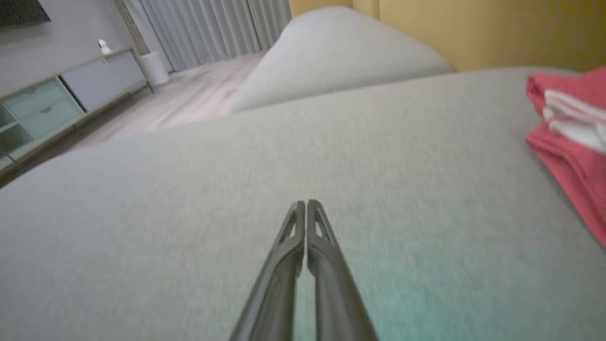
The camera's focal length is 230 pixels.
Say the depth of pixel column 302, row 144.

Maybe 25.1 centimeters.

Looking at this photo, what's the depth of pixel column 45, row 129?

That's 157.0 centimeters.

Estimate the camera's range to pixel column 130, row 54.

Its depth is about 235.2 centimeters.

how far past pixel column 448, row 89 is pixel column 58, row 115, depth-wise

About 135.1 centimeters further away.

